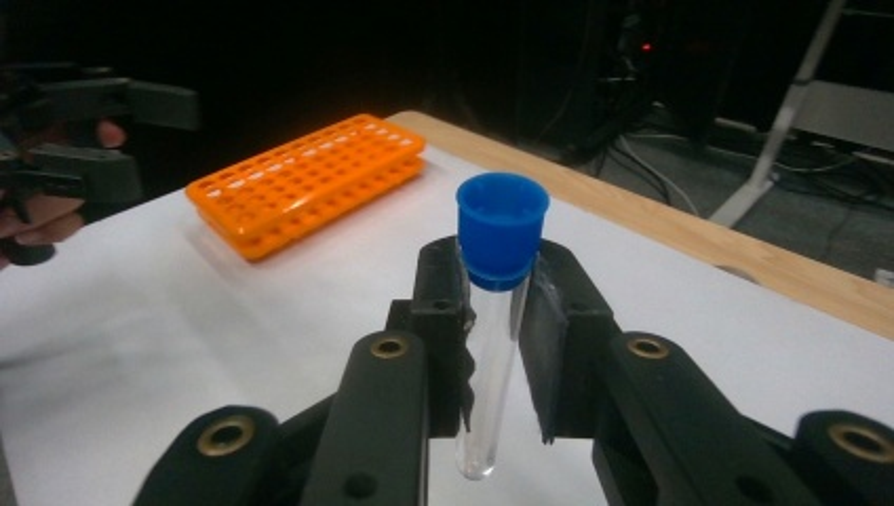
How far off is the test tube located at (504, 201) from whoever took this picture? [centimeters] Number only. Answer: 7
How far off is the orange rack located at (264, 201) from whoever took this picture? [centimeters] Number only. Answer: 45
Roughly how long would you say the orange rack located at (264, 201) is? [centimeters] Number only. Answer: 24
